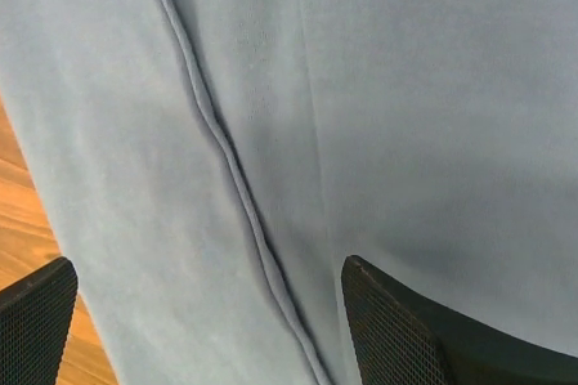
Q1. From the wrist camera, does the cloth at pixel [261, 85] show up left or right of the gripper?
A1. Right.

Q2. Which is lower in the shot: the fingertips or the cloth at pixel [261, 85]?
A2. The fingertips.

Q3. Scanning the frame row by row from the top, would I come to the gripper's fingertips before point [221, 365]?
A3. Yes.

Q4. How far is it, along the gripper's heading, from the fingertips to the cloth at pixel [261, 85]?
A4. About 2.1 in.

